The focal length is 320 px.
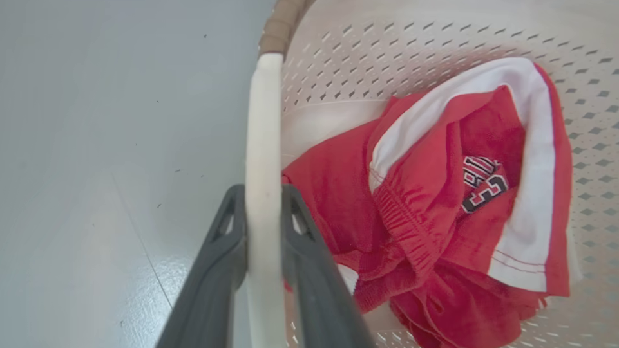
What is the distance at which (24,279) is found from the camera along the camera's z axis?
21.0 cm

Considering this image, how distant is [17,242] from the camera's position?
0.213m

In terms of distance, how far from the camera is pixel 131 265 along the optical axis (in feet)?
0.715

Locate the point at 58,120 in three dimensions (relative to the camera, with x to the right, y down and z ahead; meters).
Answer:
(-0.196, -0.041, 0.218)

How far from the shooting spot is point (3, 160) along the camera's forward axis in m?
0.212

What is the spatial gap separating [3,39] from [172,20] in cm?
14.4

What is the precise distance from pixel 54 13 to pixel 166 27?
98 millimetres

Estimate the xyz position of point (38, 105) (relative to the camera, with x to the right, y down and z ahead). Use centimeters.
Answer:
(-21.2, -5.3, 21.6)

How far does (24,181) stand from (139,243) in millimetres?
106

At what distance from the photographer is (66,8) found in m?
0.217

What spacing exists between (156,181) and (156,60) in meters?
0.094

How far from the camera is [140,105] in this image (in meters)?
0.225

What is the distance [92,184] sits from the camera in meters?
0.223

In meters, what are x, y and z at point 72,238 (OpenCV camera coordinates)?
(-0.178, 0.050, 0.219)

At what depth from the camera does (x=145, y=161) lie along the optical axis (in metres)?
0.226

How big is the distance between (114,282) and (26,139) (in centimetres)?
13.2

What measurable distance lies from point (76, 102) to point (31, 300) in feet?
0.494

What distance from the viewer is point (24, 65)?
21.4cm
